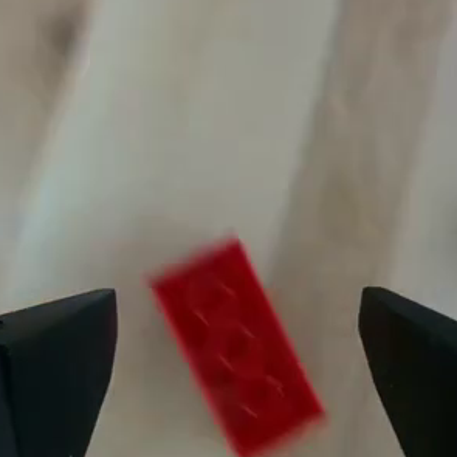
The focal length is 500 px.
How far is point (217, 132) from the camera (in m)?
0.182
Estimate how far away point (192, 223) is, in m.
0.177
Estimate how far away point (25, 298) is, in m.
0.165
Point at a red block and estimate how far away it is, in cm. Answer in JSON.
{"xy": [236, 347], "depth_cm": 15.5}
